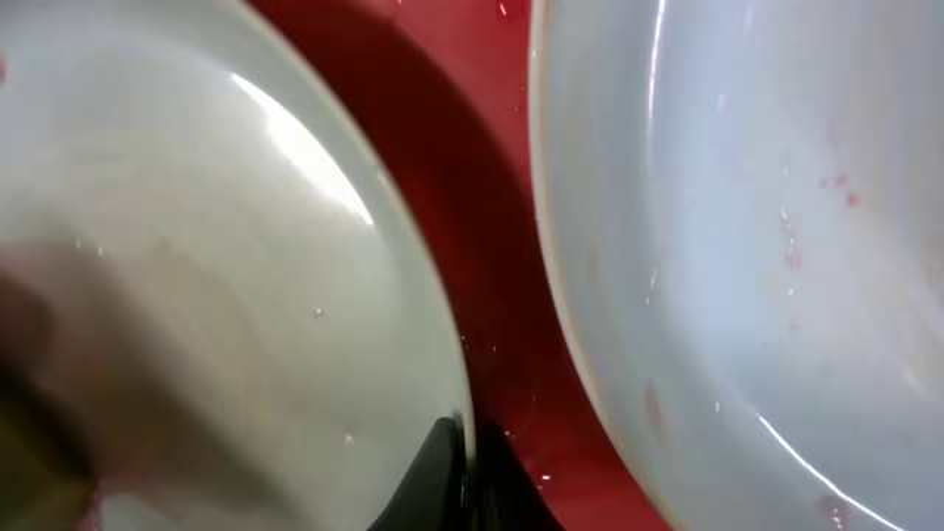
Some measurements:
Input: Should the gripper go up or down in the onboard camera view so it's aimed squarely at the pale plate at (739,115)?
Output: up
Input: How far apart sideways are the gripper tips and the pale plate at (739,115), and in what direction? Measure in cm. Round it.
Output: right: 4
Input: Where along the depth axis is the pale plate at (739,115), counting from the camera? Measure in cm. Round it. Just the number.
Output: 7
